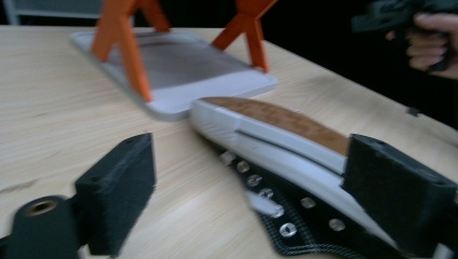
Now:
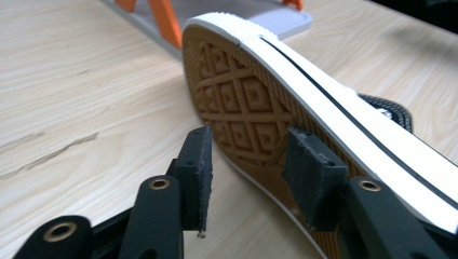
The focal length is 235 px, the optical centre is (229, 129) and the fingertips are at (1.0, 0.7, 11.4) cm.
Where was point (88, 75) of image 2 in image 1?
[43, 118]
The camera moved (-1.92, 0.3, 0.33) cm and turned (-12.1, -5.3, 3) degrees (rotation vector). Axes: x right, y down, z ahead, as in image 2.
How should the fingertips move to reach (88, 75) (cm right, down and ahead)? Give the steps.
Match in image 1: (43, 118)
Lens distortion: small
With the camera's turn undone = (43, 118) rotated by (12.1, 5.3, -3) degrees = (70, 78)
Shift in x = 70 − 88 = -18 px
Pixels from centre = 70 − 229 = -159 px
Depth = (focal length × move right − pixels from centre × move ahead) ÷ shift = (235 × (-1.92) − (-159) × 0.33) ÷ (-18) = (-451.2 − (-52.47)) ÷ (-18) = -398.73 ÷ (-18) = 22.2 cm
Right of the camera ≈ -13.5 cm
Down from the camera ≈ -5.2 cm
Offset = (right, down, depth) − fingertips = (-13.5, -5.2, 22.2) − (1.0, 0.7, 11.4) = (-14.5, -5.9, 10.8) cm
If I closed now, would that point be between the fingertips? no
